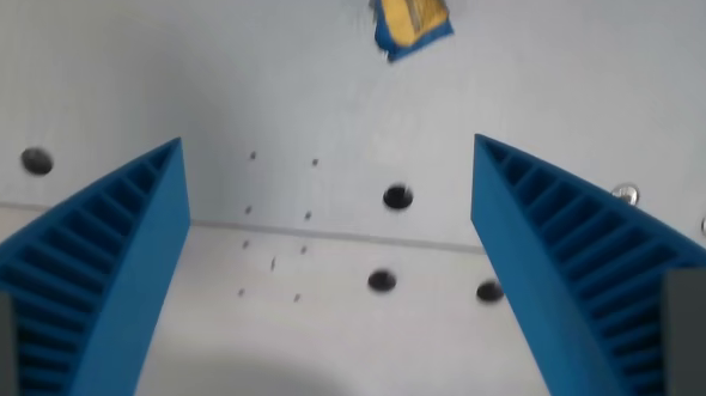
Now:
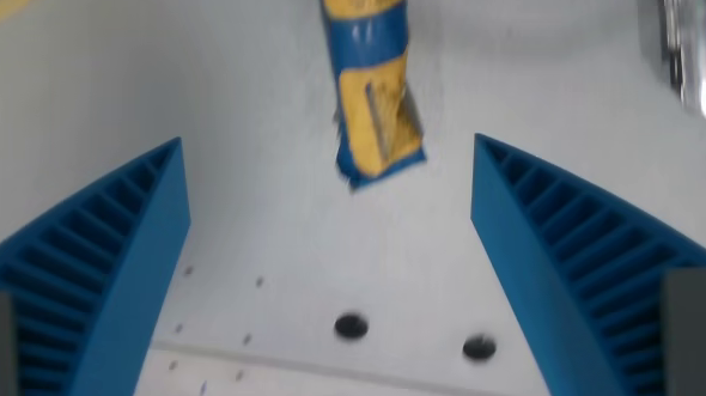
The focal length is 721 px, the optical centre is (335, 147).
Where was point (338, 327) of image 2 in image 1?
[386, 199]
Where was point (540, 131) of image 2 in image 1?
[551, 0]
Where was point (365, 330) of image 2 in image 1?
[410, 200]
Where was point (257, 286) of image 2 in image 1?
[313, 166]
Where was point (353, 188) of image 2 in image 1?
[390, 61]
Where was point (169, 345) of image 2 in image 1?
[240, 225]
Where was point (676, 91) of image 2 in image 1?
out of view
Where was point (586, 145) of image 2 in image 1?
[594, 10]
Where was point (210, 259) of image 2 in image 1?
[270, 143]
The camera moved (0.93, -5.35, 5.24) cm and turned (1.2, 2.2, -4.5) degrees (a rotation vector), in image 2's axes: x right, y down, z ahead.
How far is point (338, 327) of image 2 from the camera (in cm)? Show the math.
Match in image 1: (386, 199)
Lens distortion: small
With the camera's turn undone = (386, 199) rotated by (-1.2, -2.2, 4.5) degrees = (354, 217)
Disparity in y = 217 − 327 = -110 px
Pixels from centre = 217 − 147 = 70 px
Depth = (focal length × move down − pixels from centre × move ahead) / disparity = (721 × (-5.35) − 70 × 5.24) / (-110) = (-3857.35 − 366.8) / (-110) = -4224.15 / (-110) = 38.4 cm
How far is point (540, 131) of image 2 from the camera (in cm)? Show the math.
Match in image 1: (551, 0)
Lens distortion: small
With the camera's turn undone = (551, 0) rotated by (-1.2, -2.2, 4.5) degrees = (531, 33)
Disparity in y = 33 − 131 = -98 px
Pixels from centre = 33 − 147 = -114 px
Depth = (focal length × move down − pixels from centre × move ahead) / disparity = (721 × (-5.35) − (-114) × 5.24) / (-98) = (-3857.35 − (-597.36)) / (-98) = -3259.99 / (-98) = 33.3 cm
